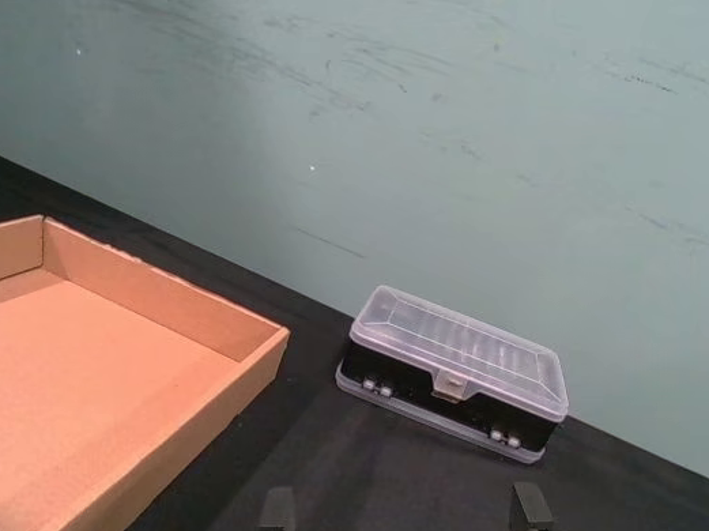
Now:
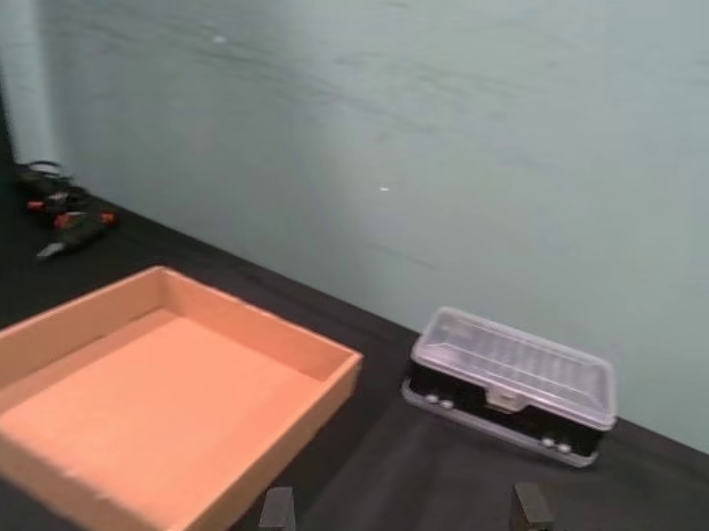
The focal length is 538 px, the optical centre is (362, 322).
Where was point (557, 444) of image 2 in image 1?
[506, 437]
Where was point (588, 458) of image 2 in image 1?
[537, 453]
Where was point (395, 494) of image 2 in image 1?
[328, 494]
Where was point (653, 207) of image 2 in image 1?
[587, 204]
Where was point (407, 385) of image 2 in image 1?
[339, 370]
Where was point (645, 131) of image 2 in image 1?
[584, 125]
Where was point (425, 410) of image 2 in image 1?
[359, 398]
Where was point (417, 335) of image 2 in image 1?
[348, 317]
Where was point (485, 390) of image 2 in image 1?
[431, 375]
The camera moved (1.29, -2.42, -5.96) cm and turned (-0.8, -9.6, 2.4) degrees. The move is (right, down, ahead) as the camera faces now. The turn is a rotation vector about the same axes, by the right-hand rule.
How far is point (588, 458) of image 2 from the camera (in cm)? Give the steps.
Match in image 1: (537, 453)
Lens distortion: small
Without the rotation = (537, 453) rotated by (0.8, 9.6, -2.4) degrees = (648, 444)
Disparity in x = 648 − 588 = 60 px
Pixels from centre = 648 − 362 = 286 px
Depth = (focal length × move right − pixels from centre × move ahead) ÷ disparity = (538 × 1.29 − 286 × (-5.96)) ÷ 60 = (694.02 − (-1704.56)) ÷ 60 = 2398.58 ÷ 60 = 40.0 cm
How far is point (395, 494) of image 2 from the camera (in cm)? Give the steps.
Match in image 1: (328, 494)
Lens distortion: small
Without the rotation = (328, 494) rotated by (0.8, 9.6, -2.4) degrees = (425, 486)
Disparity in x = 425 − 395 = 30 px
Pixels from centre = 425 − 362 = 63 px
Depth = (focal length × move right − pixels from centre × move ahead) ÷ disparity = (538 × 1.29 − 63 × (-5.96)) ÷ 30 = (694.02 − (-375.48)) ÷ 30 = 1069.5 ÷ 30 = 35.6 cm
